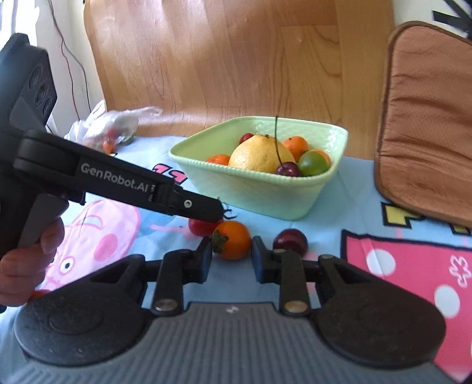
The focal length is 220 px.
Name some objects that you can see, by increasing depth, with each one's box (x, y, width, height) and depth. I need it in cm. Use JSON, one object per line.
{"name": "orange fruit", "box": [212, 221, 39, 39], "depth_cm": 13.6}
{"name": "light green basket", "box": [169, 116, 179, 104], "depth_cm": 17.0}
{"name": "red cherry tomato", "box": [188, 219, 35, 18], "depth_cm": 17.1}
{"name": "green lime", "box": [298, 151, 32, 26], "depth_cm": 17.7}
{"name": "yellow pear", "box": [228, 135, 67, 38], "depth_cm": 19.0}
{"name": "orange fruit", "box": [206, 154, 24, 12], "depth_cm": 24.0}
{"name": "orange fruit", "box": [282, 136, 26, 26], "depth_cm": 26.9}
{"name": "brown wooden board", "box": [84, 0, 309, 160], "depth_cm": 37.0}
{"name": "clear plastic bag", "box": [65, 100, 97, 54], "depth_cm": 42.6}
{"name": "orange fruit", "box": [102, 140, 14, 14], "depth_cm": 42.6}
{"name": "red cherry tomato", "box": [106, 127, 15, 15], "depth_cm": 43.9}

